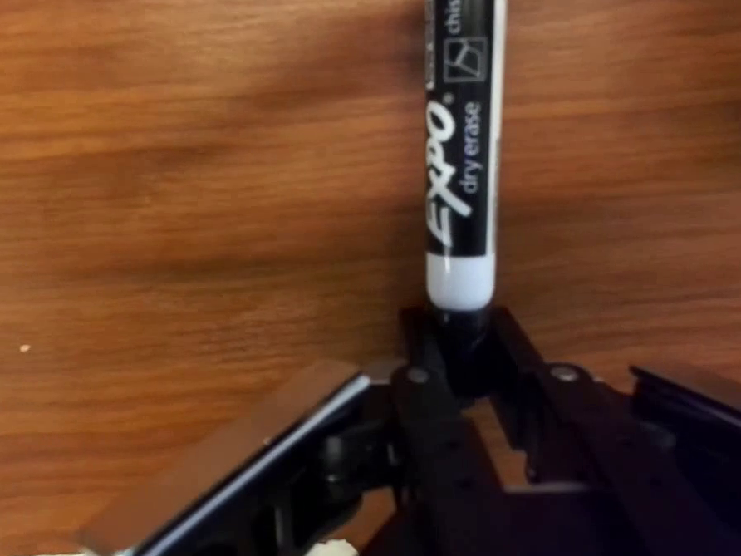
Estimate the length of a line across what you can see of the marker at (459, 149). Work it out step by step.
Actual size ≈ 1.6 cm
Endpoints: (426, 149), (500, 150)
Size in pixels = √((500 - 426)² + (150 - 149)²) = 74 px
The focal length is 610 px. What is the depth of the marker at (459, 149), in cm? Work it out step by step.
Distance = focal length × actual size / size in pixels = 610 × 1.6 / 74 = 13.2 cm
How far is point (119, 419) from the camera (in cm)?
18.1
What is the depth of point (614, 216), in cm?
15.5
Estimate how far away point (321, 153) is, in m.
0.154
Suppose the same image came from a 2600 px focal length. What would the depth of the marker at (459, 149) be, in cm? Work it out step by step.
Distance = focal length × actual size / size in pixels = 2600 × 1.6 / 74 = 56.2 cm
